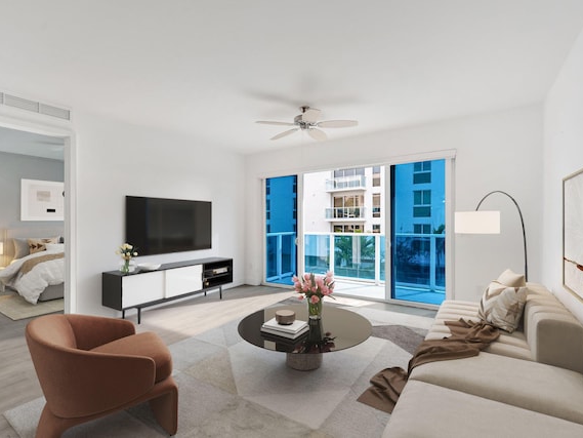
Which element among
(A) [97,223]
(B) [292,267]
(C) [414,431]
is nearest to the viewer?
(C) [414,431]

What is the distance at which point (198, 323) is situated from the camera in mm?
3768

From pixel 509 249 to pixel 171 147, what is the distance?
4.80 metres

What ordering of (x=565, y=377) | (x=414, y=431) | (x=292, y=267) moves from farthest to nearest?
(x=292, y=267) → (x=565, y=377) → (x=414, y=431)

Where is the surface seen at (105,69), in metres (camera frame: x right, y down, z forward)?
(-1.64, -1.31, 2.75)

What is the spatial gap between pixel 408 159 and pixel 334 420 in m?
3.55

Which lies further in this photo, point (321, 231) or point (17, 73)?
point (321, 231)

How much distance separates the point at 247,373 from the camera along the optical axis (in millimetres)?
2527

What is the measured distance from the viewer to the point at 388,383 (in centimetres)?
231

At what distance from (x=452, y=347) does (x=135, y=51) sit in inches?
125

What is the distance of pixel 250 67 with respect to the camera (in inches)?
107

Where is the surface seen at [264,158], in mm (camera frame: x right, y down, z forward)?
(-502, -1143, 5897)

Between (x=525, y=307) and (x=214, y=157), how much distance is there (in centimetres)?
473

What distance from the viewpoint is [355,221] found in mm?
7324

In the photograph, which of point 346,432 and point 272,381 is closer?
point 346,432

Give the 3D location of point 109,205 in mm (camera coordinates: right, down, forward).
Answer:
(-2325, -170, 3989)

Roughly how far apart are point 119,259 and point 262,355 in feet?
8.10

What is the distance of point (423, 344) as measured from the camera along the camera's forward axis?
2179mm

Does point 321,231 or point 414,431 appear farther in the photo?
point 321,231

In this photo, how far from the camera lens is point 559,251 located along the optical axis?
2611mm

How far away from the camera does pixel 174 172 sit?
4787 millimetres

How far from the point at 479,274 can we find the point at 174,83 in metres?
4.15

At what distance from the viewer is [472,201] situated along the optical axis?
3.99 m
